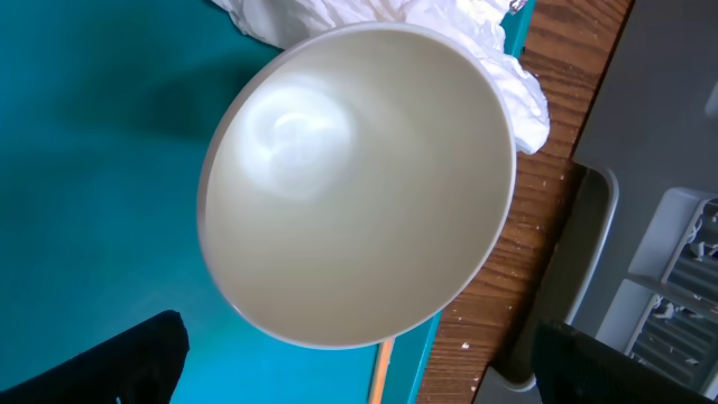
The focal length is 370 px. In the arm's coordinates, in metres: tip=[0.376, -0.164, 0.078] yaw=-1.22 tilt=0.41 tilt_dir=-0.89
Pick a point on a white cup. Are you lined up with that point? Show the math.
White cup: pixel (359, 178)
Spot straight below the gripper: (356, 331)
Error right in the picture ≈ 0.018 m
Error up in the picture ≈ 0.029 m
Picture right, in the arm's axes = (cos(yaw), sin(yaw)) = (cos(-1.22), sin(-1.22)) = (0.344, -0.939)
Picture up, in the arm's axes = (-sin(yaw), cos(yaw)) = (0.939, 0.344)
Move = error right × picture right + error up × picture up = 0.018 × (0.344, -0.939) + 0.029 × (0.939, 0.344) = (0.033, -0.007) m
Goal = tip + move = (0.376, -0.164) + (0.033, -0.007) = (0.409, -0.171) m
Length of the move = √(0.033² + (-0.007)²) = 0.034 m
Lined up (within 0.02 m)? 0.034 ≥ 0.02, so no
